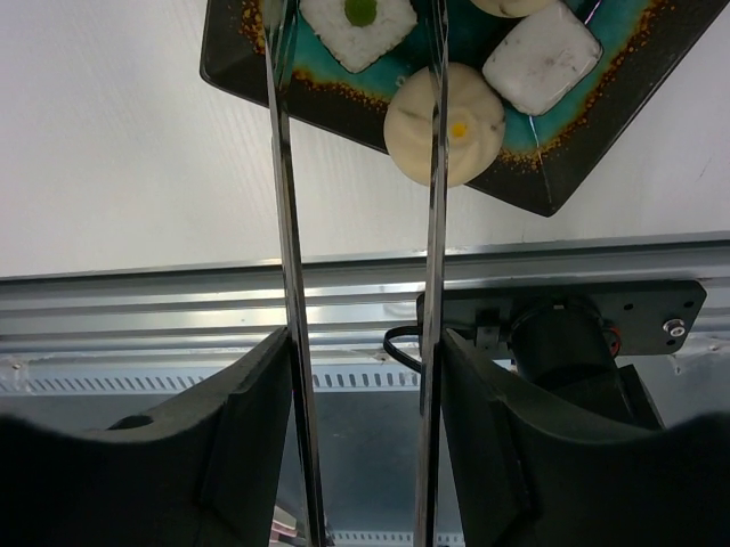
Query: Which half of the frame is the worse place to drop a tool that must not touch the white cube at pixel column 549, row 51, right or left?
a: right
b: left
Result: a: right
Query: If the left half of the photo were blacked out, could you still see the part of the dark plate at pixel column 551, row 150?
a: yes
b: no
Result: a: yes
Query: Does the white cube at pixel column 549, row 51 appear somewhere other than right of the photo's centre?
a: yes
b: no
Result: b: no
